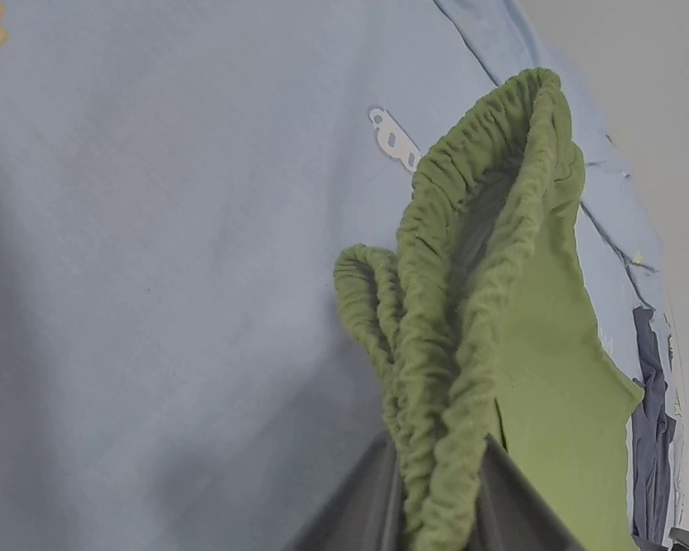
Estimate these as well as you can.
Give me the range from the camera to the surface at column 501, row 63. Approx. 378 mm
I want to know how far the surface at column 271, row 436 is from the surface at column 433, row 246. Approx. 93 mm
From where the camera is, is the surface at column 471, row 12 the more distant one compared to the surface at column 433, row 246? Yep
